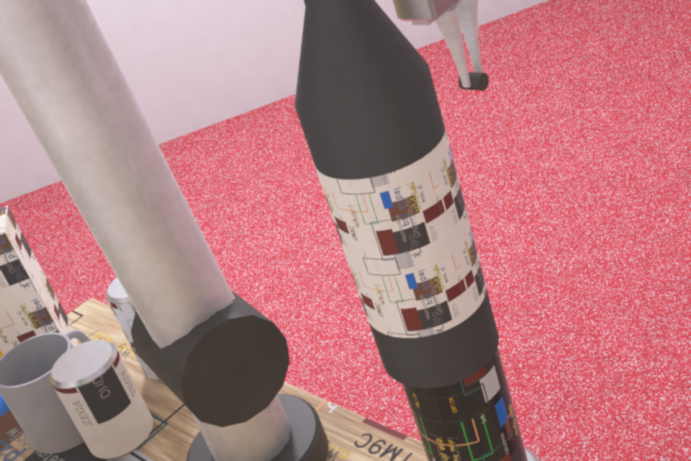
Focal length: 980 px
<question>Not the pixel distance, the real one: how far is the box @ [24, 291] from the cap @ [476, 81]? Give it in inches.</question>
<answer>22.9</answer>
<question>Not the pixel distance, the real one: how far is the can @ [101, 399] from the mug @ [39, 394]? Give it in inches.</question>
<answer>3.3</answer>
<question>Not the pixel distance, the real one: how far is pixel [102, 145] from pixel [288, 137]? Give it in inches.</question>
<answer>113.4</answer>
<question>Not the pixel distance, the real one: how far is pixel [414, 190] from pixel [64, 422]? Give it in inches.</question>
<answer>26.9</answer>
